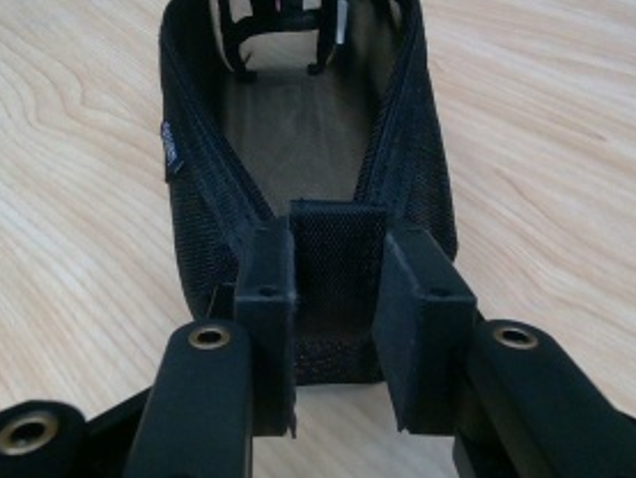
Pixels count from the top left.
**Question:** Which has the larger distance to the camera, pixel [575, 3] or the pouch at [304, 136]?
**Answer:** pixel [575, 3]

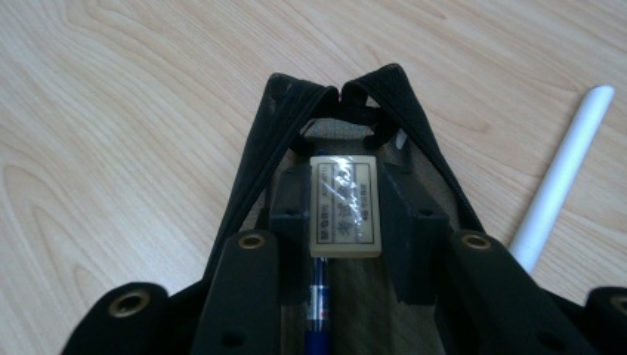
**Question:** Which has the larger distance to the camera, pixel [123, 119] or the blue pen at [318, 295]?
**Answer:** pixel [123, 119]

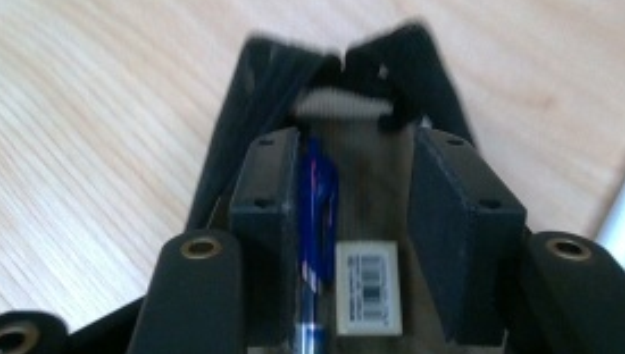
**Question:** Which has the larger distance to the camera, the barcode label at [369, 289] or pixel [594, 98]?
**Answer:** pixel [594, 98]

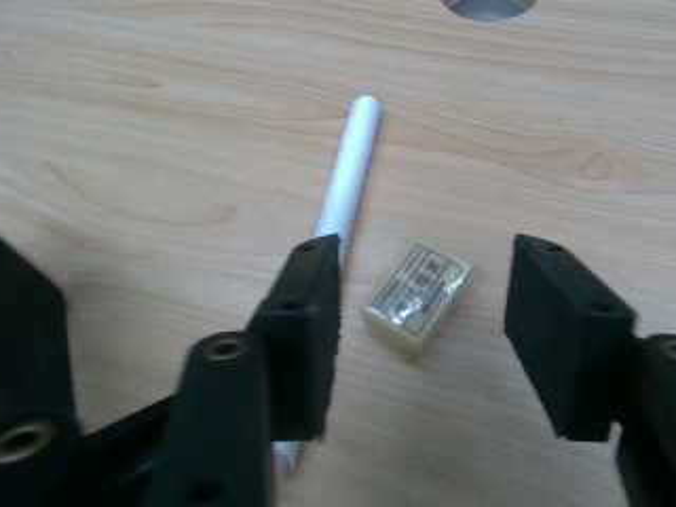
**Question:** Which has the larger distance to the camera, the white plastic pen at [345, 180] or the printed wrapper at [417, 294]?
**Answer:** white plastic pen

